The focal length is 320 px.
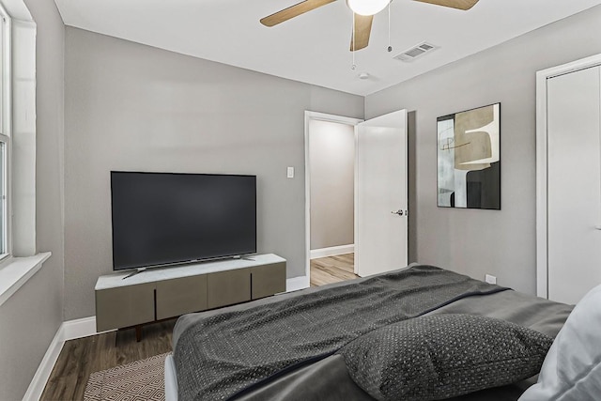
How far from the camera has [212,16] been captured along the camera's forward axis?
8.11 ft

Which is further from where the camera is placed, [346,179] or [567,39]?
[346,179]

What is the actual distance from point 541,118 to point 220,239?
3042 millimetres

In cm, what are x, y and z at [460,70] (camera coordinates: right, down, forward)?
(165, -133, 325)

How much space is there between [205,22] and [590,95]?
3.02m

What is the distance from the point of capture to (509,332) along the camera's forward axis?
2.87 feet

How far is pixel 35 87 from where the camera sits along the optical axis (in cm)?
188

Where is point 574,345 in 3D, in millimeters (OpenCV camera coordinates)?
(567, 299, 654)

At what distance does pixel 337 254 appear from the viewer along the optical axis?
5906mm

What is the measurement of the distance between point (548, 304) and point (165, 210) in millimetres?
2778

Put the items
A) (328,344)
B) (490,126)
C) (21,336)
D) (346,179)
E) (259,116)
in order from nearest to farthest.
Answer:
(328,344)
(21,336)
(490,126)
(259,116)
(346,179)

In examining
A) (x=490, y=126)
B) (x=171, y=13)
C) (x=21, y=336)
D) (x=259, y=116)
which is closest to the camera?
(x=21, y=336)

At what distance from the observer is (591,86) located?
7.77 ft

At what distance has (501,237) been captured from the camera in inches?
116

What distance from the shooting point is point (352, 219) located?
612 centimetres

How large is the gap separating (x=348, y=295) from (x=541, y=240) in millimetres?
2021

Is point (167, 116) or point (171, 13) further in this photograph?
point (167, 116)

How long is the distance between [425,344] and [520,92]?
287 centimetres

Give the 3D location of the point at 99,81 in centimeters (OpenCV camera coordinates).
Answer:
(-175, -103, 274)

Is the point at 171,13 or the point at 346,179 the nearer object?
the point at 171,13

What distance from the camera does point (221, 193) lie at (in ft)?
10.3

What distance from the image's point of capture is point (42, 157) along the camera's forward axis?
6.84 feet

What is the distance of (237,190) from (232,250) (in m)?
0.61
